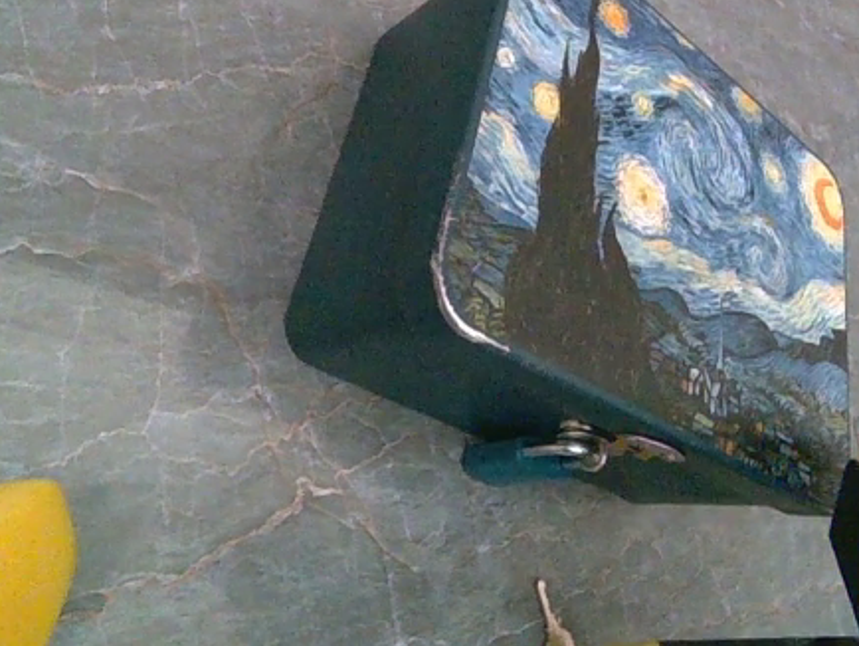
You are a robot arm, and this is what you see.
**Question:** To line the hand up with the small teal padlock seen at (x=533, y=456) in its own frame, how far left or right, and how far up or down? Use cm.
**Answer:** right by 2.5 cm, down by 9.2 cm

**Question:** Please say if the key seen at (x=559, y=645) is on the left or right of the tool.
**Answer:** right

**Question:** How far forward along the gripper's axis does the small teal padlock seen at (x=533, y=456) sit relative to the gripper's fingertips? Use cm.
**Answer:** ~10.6 cm

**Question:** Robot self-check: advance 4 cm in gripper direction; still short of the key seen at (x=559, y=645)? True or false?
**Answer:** true

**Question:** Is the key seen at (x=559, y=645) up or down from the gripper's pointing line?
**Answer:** down

